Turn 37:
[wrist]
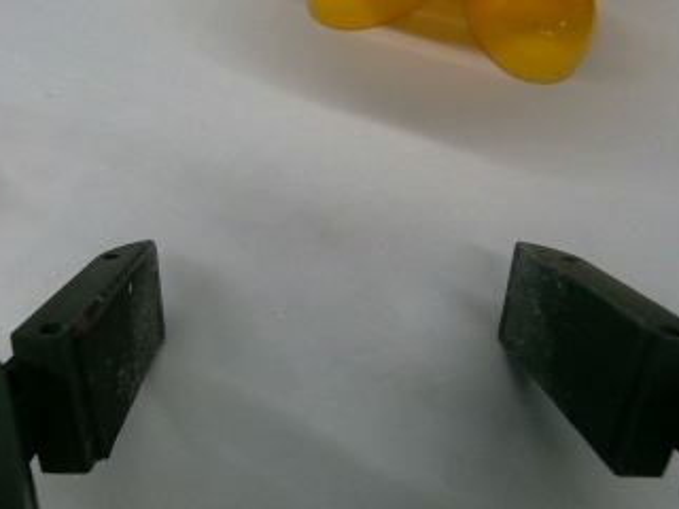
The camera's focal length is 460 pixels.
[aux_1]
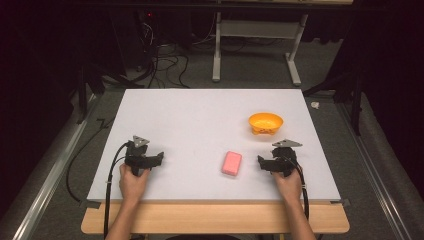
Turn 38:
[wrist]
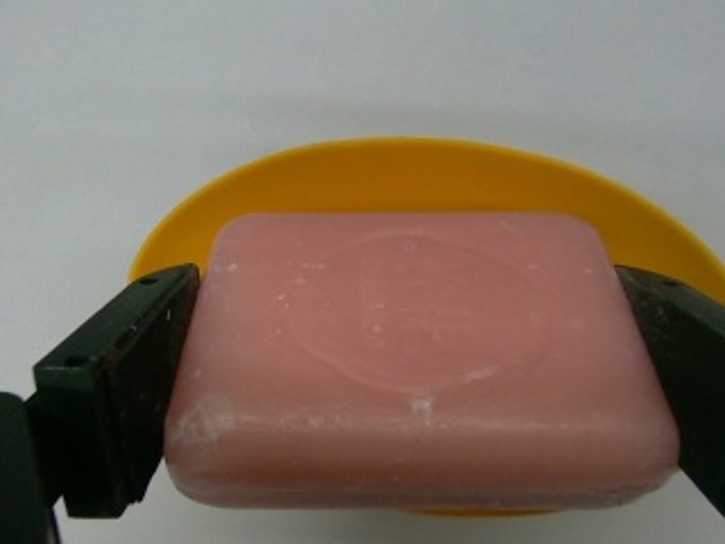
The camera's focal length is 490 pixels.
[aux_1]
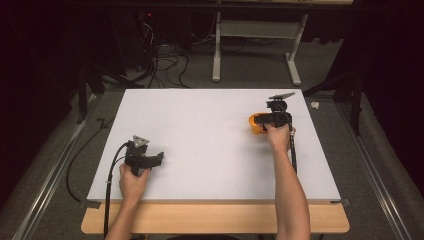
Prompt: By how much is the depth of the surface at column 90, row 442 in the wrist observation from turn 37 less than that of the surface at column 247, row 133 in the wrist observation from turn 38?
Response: 122 millimetres

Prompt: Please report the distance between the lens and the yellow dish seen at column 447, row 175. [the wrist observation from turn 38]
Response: 113 millimetres

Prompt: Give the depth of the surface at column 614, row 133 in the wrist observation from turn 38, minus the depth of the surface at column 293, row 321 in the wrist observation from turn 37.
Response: 64 millimetres

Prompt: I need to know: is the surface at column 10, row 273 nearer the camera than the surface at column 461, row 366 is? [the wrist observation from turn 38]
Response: no

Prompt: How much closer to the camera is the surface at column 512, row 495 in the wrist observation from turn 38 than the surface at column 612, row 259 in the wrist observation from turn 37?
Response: 48 millimetres

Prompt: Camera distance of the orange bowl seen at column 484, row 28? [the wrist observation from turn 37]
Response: 145 millimetres

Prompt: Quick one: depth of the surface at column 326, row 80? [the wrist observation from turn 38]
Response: 185 millimetres

